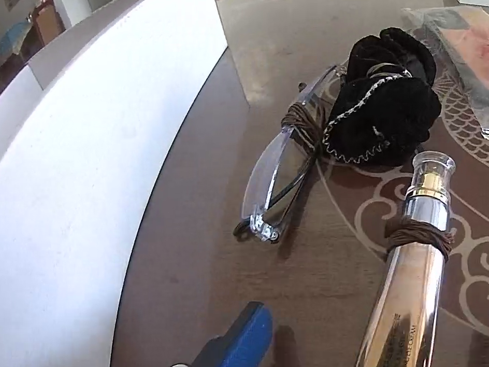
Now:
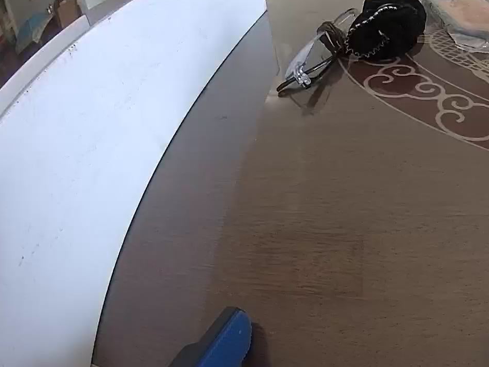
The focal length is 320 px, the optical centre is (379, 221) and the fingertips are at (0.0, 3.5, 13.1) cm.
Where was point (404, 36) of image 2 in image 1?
[411, 136]
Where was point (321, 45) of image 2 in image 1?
[292, 147]
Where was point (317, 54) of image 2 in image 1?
[287, 166]
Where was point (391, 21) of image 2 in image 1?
[393, 108]
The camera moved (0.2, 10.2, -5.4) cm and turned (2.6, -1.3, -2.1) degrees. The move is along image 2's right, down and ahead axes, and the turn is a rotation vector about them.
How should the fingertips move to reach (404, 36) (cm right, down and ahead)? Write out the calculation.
In image 1: (411, 136)
Lens distortion: too large to triangulate
Depth ≈ 20.7 cm
Right of the camera ≈ 1.8 cm
Down from the camera ≈ -13.6 cm
From the fingertips = (right, down, depth) - fingertips = (1.8, -13.6, 20.7) - (0.0, 3.5, 13.1) = (1.8, -17.1, 7.6) cm
Between the fingers? no
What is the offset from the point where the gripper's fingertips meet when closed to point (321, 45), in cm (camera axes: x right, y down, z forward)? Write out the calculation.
In image 1: (292, 147)
Lens distortion: too large to triangulate
Depth ≈ 22.2 cm
Right of the camera ≈ -4.6 cm
Down from the camera ≈ -13.8 cm
From the fingertips = (right, down, depth) - fingertips = (-4.6, -13.8, 22.2) - (0.0, 3.5, 13.1) = (-4.6, -17.3, 9.1) cm
Between the fingers? no
